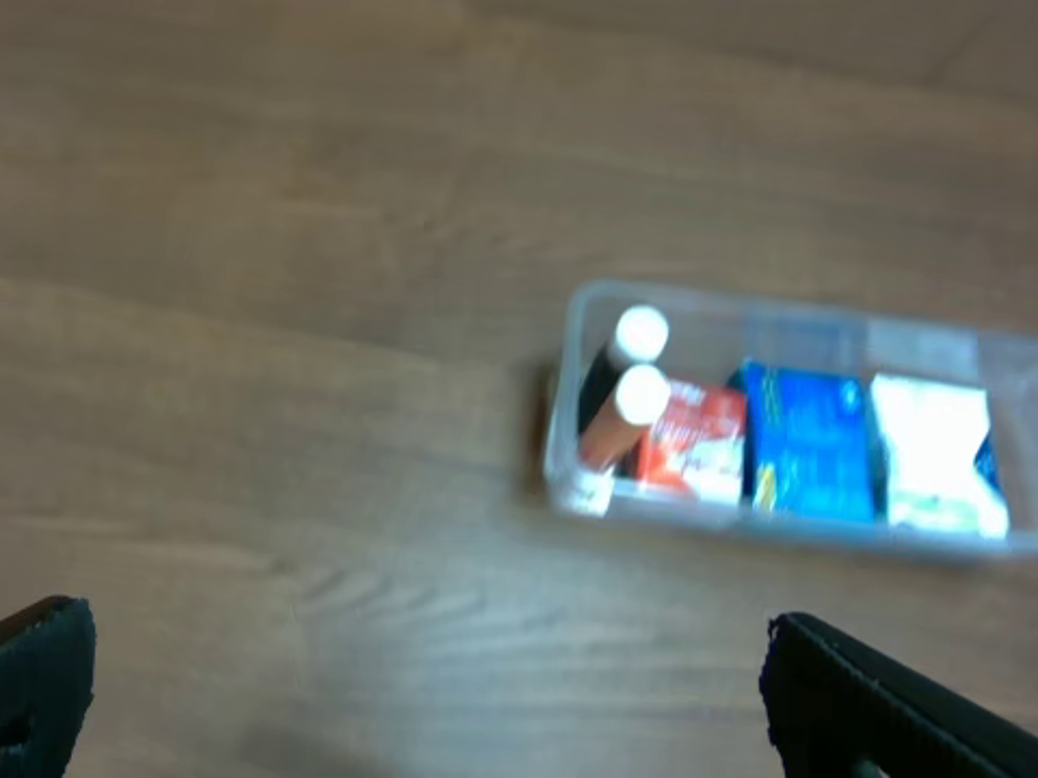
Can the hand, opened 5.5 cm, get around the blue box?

No.

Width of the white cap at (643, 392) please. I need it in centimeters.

3.2 cm.

